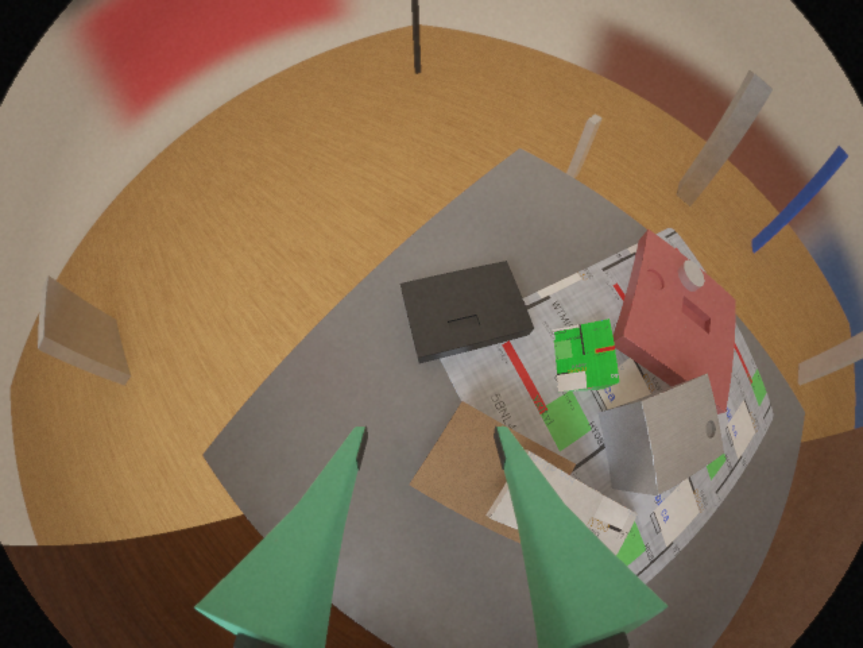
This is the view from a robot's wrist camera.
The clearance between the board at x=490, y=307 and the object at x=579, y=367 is 1 inch.
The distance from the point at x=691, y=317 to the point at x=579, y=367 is 7 inches.
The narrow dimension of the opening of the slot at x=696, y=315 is 1 inch.
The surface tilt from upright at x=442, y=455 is 90°.
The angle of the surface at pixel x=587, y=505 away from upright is 69°.
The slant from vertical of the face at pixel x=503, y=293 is 90°.
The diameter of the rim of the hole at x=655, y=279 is 1 inch.
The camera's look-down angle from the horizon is 68°.
